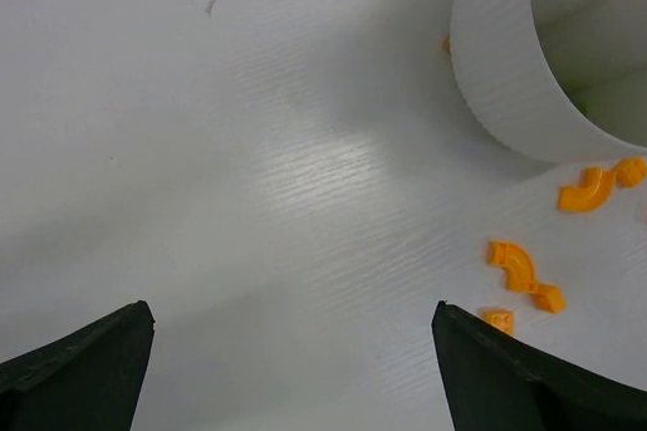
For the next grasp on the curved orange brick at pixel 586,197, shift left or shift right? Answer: Right.
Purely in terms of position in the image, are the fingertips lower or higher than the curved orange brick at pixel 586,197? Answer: Lower.
